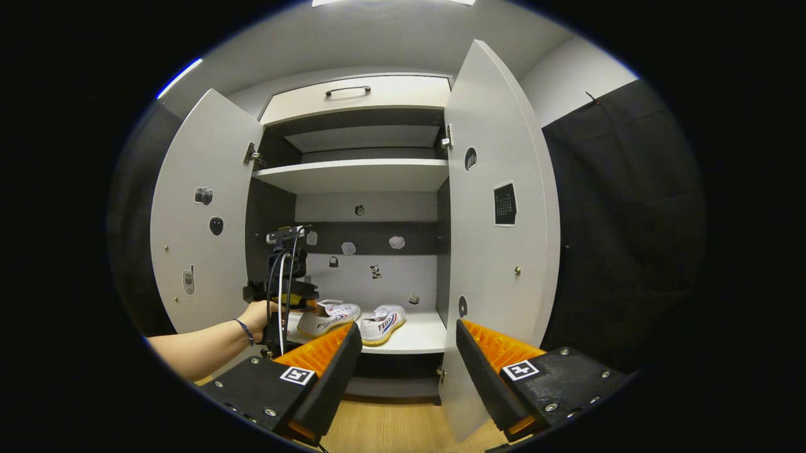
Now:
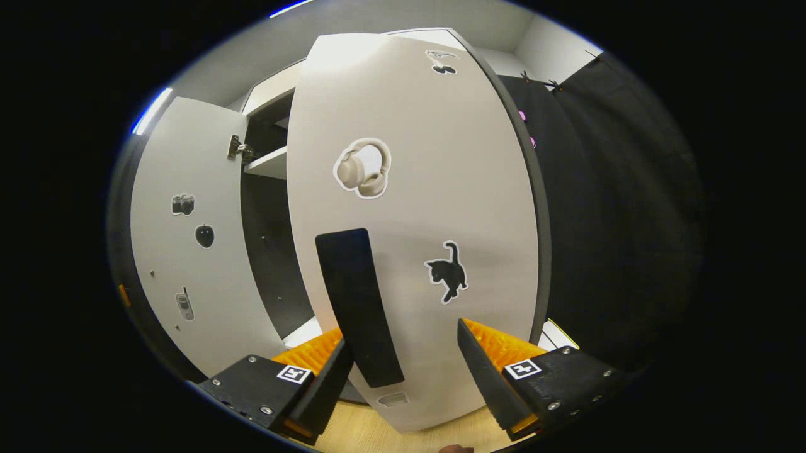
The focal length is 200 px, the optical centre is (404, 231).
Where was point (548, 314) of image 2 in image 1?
hidden
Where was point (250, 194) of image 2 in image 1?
[254, 197]
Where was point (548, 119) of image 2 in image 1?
hidden
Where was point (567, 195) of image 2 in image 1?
hidden
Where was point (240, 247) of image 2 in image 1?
[241, 240]
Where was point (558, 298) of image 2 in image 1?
hidden
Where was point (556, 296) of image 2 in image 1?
hidden
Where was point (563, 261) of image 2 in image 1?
hidden
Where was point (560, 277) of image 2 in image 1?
hidden
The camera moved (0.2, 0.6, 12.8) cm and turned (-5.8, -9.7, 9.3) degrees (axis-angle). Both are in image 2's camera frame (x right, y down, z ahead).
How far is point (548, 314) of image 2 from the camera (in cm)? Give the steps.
Match in image 1: hidden, so can't triangulate
Depth ≈ 56.8 cm
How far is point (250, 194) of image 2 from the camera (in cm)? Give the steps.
Match in image 1: (254, 197)
Lens distortion: too large to triangulate
Depth ≈ 32.8 cm
